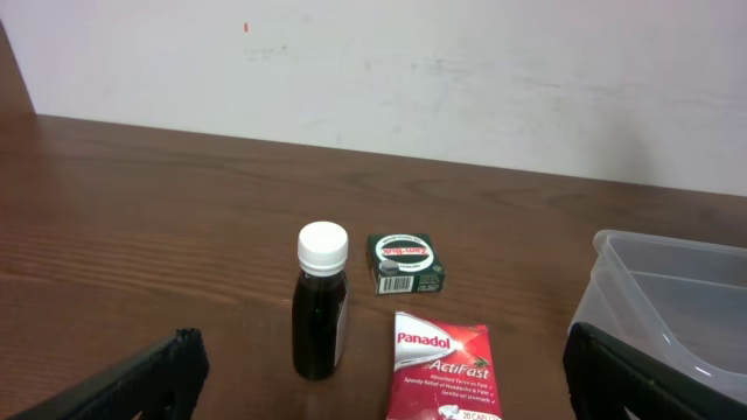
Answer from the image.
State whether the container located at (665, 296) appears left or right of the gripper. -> right
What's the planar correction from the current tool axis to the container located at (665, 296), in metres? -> 0.24 to the right, 0.13 down
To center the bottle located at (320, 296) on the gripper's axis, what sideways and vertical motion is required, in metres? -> 0.03 to the left, 0.08 down
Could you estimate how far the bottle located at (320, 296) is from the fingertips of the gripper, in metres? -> 0.14
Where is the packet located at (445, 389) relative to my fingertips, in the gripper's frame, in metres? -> 0.04 to the right, 0.13 down, 0.09 forward
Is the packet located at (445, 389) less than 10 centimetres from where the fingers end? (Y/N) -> N
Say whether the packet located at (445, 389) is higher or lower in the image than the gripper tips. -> lower
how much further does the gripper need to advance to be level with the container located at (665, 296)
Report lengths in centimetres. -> 18
